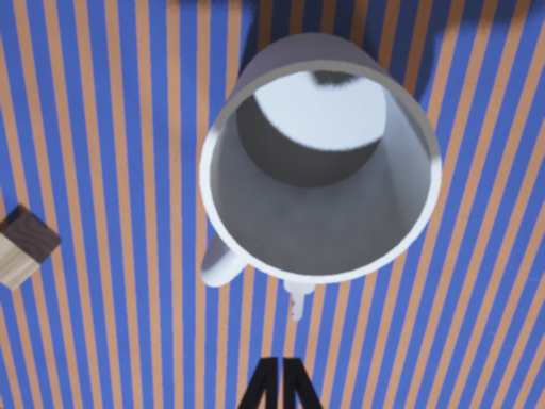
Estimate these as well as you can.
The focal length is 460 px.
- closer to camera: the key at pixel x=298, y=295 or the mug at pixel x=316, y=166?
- The mug
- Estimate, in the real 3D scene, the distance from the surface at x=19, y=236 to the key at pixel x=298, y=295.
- Roughly 0.156 meters
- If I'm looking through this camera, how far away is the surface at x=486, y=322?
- Roughly 0.280 meters
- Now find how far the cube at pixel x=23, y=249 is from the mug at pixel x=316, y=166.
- Roughly 0.158 meters
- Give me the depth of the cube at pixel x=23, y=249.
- Roughly 0.243 meters
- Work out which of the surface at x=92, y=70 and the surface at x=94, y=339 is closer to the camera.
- The surface at x=92, y=70
